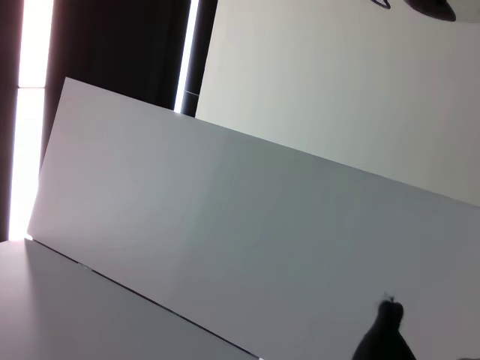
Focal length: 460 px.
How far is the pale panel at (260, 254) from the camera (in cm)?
86.5
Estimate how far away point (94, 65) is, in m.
2.98
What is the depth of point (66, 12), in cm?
273.6
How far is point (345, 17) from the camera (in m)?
2.43
